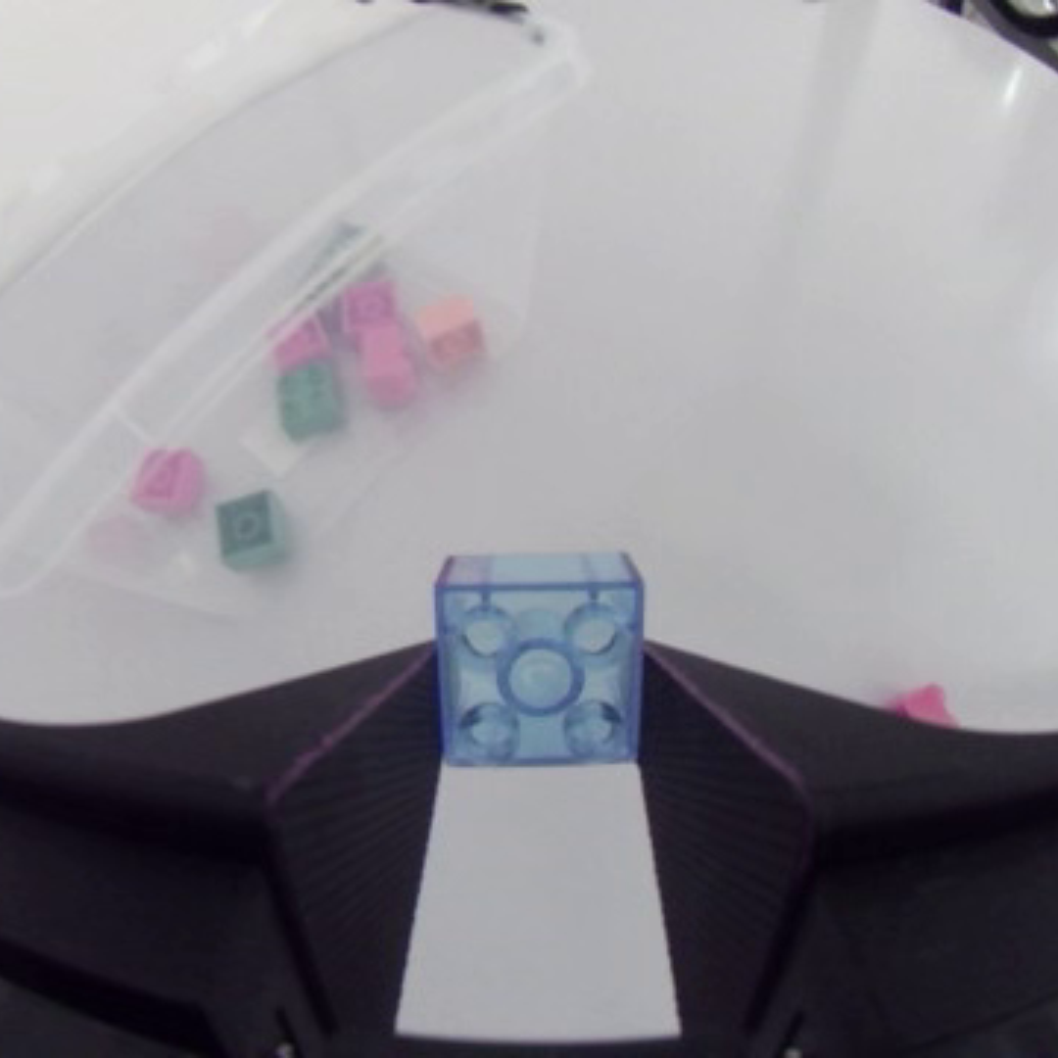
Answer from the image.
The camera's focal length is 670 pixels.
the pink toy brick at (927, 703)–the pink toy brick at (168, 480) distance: 30.8 centimeters.
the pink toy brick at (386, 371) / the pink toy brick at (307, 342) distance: 6.3 centimeters.
